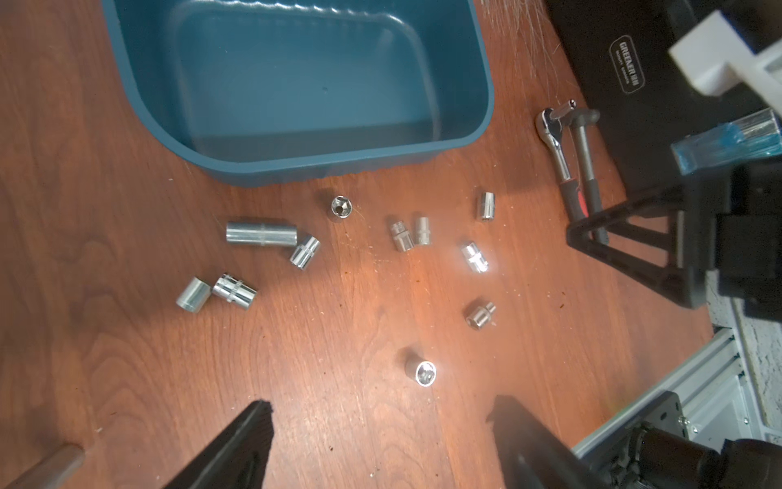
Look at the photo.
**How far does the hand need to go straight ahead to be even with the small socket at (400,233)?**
16.1 centimetres

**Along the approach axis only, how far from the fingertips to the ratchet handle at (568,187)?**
26.4 centimetres

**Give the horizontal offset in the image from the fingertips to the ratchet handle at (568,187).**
22.1 centimetres to the right

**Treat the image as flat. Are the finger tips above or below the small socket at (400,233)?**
below

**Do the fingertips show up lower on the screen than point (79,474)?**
no

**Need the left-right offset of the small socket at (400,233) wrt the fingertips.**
1.3 centimetres to the right

